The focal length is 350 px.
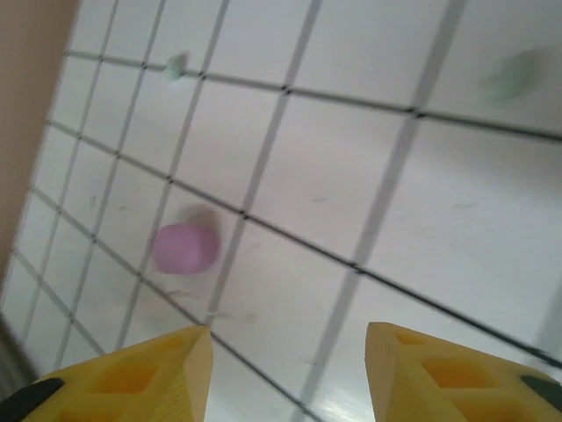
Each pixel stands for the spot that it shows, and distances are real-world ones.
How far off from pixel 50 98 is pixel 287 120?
1.419 ft

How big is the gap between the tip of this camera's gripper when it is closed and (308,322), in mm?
145

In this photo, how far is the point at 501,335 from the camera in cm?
17.1

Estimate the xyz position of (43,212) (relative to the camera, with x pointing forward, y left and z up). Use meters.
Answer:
(0.476, 0.329, 0.003)

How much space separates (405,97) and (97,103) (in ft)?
1.220

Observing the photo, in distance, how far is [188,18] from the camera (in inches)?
13.29

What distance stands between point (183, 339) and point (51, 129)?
53.2 centimetres

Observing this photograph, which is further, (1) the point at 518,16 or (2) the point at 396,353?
(1) the point at 518,16

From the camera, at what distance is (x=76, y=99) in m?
0.455

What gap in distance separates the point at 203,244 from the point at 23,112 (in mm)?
452

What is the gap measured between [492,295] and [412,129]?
101 millimetres

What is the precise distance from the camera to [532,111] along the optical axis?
17.3cm

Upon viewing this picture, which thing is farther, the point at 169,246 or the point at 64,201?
the point at 64,201

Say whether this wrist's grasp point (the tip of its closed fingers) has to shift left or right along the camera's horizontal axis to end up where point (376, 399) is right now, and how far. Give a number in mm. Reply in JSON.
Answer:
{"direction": "right", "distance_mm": 21}

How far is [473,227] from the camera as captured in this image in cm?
18.3

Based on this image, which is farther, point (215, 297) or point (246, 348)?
point (215, 297)

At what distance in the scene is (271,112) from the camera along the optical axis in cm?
26.7

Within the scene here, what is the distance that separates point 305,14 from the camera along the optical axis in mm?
259

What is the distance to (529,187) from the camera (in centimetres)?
17.1

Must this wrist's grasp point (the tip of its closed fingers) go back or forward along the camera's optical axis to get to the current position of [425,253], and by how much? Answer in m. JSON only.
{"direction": "forward", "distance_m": 0.102}

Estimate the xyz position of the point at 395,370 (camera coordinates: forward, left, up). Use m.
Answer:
(0.069, -0.023, -0.031)

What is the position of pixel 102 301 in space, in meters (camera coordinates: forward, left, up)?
(0.373, 0.193, -0.093)

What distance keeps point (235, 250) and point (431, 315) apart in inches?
5.82

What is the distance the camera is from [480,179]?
0.601 feet

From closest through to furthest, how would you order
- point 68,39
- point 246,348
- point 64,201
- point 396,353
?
1. point 396,353
2. point 246,348
3. point 64,201
4. point 68,39

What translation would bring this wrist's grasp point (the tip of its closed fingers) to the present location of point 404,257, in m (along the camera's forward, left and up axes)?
(0.108, -0.070, 0.010)

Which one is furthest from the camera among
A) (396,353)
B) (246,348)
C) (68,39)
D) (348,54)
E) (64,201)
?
(68,39)
